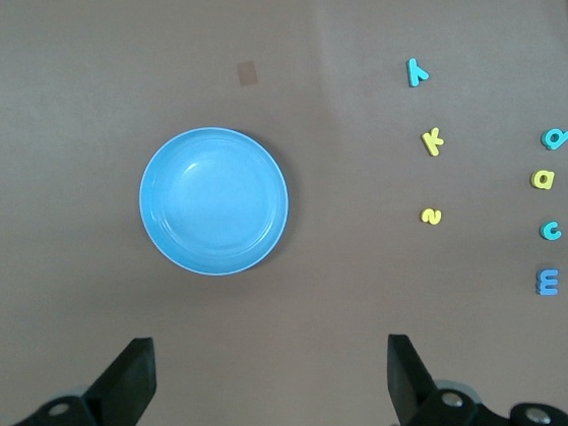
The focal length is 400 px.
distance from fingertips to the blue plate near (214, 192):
39.1 cm
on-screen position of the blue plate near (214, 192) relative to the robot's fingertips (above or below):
above
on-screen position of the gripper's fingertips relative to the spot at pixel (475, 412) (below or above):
above
